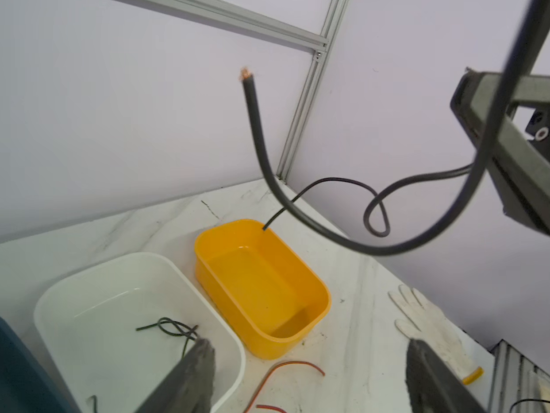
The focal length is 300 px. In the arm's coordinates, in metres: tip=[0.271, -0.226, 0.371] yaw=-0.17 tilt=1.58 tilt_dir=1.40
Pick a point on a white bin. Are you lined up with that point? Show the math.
White bin: at (82, 285)
Going straight down, the gripper lands: below the image
Gap right in the image ≈ -0.221 m
Gap up in the image ≈ 0.244 m
Image right, in the arm's axes = (cos(yaw), sin(yaw)) = (cos(-0.17), sin(-0.17)) = (0.986, -0.169)
Image up, in the arm's axes = (-sin(yaw), cos(yaw)) = (0.169, 0.986)
Move = gap right × image right + gap up × image up = -0.221 × (0.986, -0.169) + 0.244 × (0.169, 0.986) = (-0.177, 0.278) m
Target = tip + move = (0.271, -0.226) + (-0.177, 0.278) = (0.094, 0.052) m
Distance to move = √((-0.177)² + 0.278²) = 0.330 m
Lined up (within 0.02 m)? 0.330 ≥ 0.02, so no
